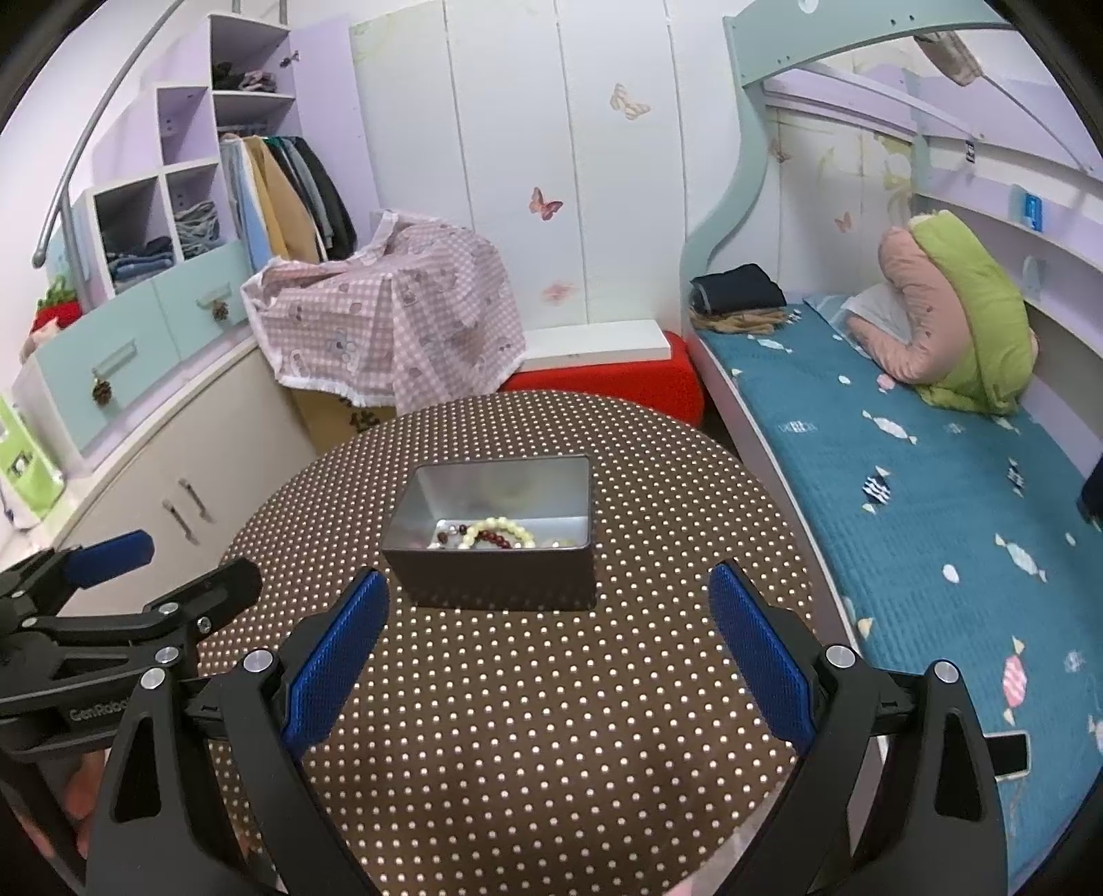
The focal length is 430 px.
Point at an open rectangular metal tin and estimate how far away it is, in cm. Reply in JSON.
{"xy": [493, 575], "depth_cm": 27.3}
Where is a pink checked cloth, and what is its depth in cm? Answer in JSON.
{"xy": [392, 310], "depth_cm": 88.3}
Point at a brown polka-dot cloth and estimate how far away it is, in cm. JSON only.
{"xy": [523, 723], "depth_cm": 22.8}
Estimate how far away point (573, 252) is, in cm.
149.4
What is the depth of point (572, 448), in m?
0.450
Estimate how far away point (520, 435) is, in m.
0.483
